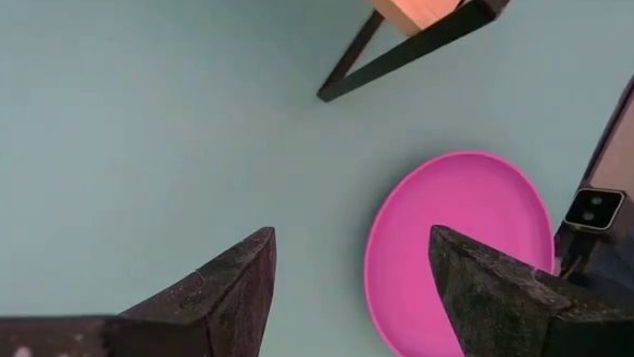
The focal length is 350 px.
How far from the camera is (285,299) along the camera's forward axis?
0.287 m

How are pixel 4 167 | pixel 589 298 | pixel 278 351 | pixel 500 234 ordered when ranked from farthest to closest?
pixel 500 234, pixel 278 351, pixel 4 167, pixel 589 298

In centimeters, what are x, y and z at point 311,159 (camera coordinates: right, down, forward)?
(-0.5, -1.6, 29.2)

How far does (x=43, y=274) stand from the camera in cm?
24.0

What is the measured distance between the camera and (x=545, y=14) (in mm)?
361

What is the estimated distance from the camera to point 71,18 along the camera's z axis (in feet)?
0.795

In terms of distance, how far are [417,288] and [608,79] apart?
1.095 feet

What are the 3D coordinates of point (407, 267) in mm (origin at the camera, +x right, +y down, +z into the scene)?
(81, 79, 308)

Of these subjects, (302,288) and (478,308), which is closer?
(478,308)

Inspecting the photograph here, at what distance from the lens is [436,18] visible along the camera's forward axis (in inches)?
6.18

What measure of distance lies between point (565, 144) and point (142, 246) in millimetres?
427

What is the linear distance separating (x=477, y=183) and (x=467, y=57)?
12.3cm

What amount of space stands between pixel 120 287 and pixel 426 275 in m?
0.249

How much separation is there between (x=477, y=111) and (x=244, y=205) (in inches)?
9.49

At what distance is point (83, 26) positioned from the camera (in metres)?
0.244

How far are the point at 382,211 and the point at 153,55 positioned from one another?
0.213m

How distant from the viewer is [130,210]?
25.4 centimetres

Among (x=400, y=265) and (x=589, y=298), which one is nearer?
(x=589, y=298)

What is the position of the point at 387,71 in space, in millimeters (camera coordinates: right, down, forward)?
(36, -54, 175)

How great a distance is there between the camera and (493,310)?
0.071 m

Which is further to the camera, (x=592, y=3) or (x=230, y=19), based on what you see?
(x=592, y=3)

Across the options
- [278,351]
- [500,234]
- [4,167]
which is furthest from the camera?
[500,234]

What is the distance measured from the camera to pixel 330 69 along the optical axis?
0.295 m
